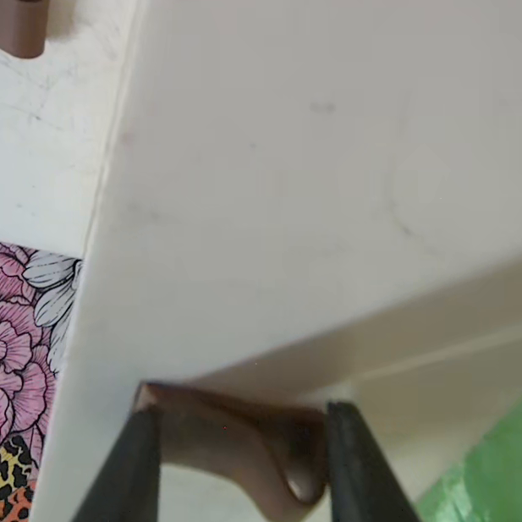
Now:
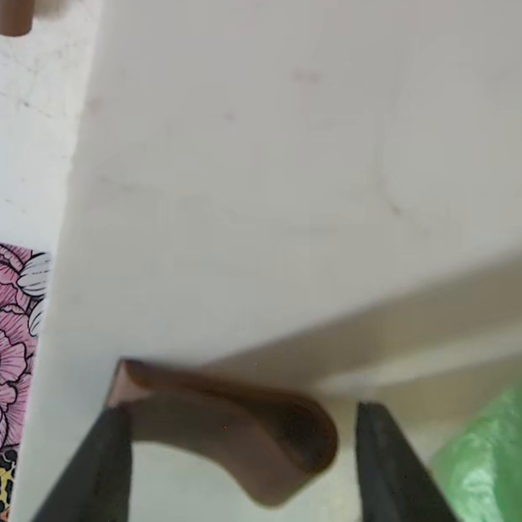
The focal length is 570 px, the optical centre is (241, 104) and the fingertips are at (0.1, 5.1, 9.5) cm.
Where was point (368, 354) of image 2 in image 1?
[368, 361]
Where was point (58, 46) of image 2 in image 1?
[68, 65]
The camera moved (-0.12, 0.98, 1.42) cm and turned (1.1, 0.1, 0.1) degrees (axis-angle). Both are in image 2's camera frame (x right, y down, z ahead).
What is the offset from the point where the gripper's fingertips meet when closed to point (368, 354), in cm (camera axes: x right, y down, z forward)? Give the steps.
Same point in image 1: (368, 361)
Lens distortion: small
Corrected for the turn = (368, 361) rotated by (-1.1, -0.1, -0.1) degrees = (369, 374)
Disparity in y = 374 - 354 = 20 px
Pixels from centre = 374 - 104 = 270 px
Depth = (focal length · move down - pixels from centre · move ahead) / disparity = (570 · 0.98 - 270 · 1.42) / 20 = (558.6 - 383.4) / 20 = 175.2 / 20 = 8.8 cm
Right of the camera ≈ 2.0 cm
Down from the camera ≈ 3.6 cm
From the fingertips = (right, down, depth) - fingertips = (2.0, 3.6, 8.8) - (0.1, 5.1, 9.5) = (1.9, -1.5, -0.7) cm
Between the fingers? maybe
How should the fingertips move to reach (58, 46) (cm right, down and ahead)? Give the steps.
Same point in image 1: (68, 65)
Lens distortion: small
Corrected for the turn = (68, 65) rotated by (-1.1, -0.1, -0.1) degrees = (67, 76)
Disparity in y = 76 - 46 = 30 px
Pixels from centre = 76 - 104 = -28 px
Depth = (focal length · move down - pixels from centre · move ahead) / disparity = (570 · 0.98 - (-28) · 1.42) / 30 = (558.6 - (-39.76)) / 30 = 598.36 / 30 = 19.9 cm
Right of the camera = (x - centre x) · depth / focal length = (58 - 241) · 19.9 / 570 = -6.4 cm
Down from the camera = (y - centre y) · depth / focal length = (46 - 104) · 19.9 / 570 = -2.0 cm
From the fingertips = (right, down, depth) - fingertips = (-6.4, -2.0, 19.9) - (0.1, 5.1, 9.5) = (-6.5, -7.1, 10.4) cm
Between the fingers? no
